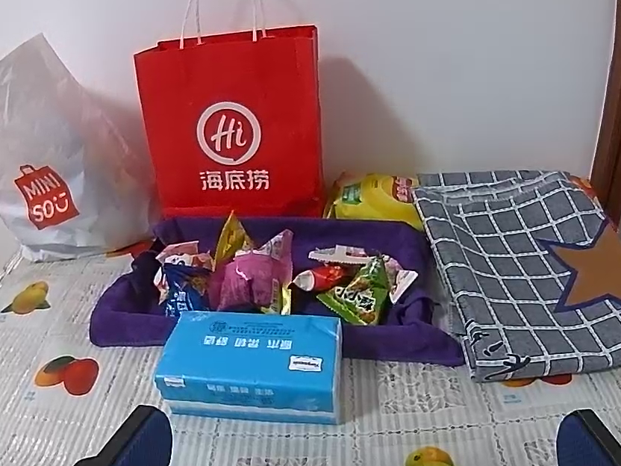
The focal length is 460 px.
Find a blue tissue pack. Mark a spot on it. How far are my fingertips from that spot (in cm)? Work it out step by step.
Where the fingertips would meet: pixel (368, 405), depth ≈ 12.9 cm
Blue tissue pack: pixel (225, 366), depth ≈ 36.1 cm
Ahead = object depth − fingertip depth = 36.1 − 12.9 = 23.2 cm
Right of the fingertips ≈ -11.6 cm
Down from the fingertips ≈ 3.5 cm
Total distance = √(ahead² + right² + down²) = √(23.2² + (-11.6)² + 3.5²) = 26.2 cm
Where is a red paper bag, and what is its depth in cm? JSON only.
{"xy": [233, 120], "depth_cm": 52.5}
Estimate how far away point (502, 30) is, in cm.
58.4
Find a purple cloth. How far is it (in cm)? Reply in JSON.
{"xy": [125, 315], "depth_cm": 43.7}
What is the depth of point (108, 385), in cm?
40.5
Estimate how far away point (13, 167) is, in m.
0.475
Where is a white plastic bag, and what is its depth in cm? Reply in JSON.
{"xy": [58, 170], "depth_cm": 48.8}
